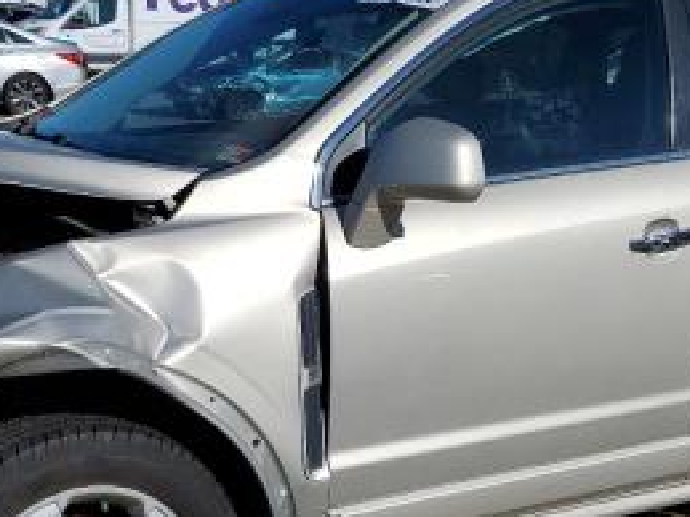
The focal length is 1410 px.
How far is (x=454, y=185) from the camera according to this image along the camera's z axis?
312 centimetres

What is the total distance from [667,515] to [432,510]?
1.71 metres

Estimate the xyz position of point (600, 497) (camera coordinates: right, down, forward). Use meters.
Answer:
(0.70, 0.66, 3.85)

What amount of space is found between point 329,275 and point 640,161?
105 cm

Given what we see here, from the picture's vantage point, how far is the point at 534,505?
371 centimetres

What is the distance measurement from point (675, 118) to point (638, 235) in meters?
0.42

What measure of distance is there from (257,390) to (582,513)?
113cm

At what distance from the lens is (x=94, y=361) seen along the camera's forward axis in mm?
2968

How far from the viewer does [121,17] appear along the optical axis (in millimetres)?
27208

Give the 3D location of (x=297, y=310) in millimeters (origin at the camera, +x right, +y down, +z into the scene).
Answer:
(-111, 121, 3244)

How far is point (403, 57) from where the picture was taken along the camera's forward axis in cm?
353

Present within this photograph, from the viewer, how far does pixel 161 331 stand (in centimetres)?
307

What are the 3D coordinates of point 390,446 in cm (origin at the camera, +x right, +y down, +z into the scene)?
(11, 46, 340)

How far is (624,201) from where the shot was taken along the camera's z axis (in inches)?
147

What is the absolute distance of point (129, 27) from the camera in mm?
27438

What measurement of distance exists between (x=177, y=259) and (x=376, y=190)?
1.59 feet

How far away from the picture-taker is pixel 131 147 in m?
3.74

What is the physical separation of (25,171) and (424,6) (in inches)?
45.4
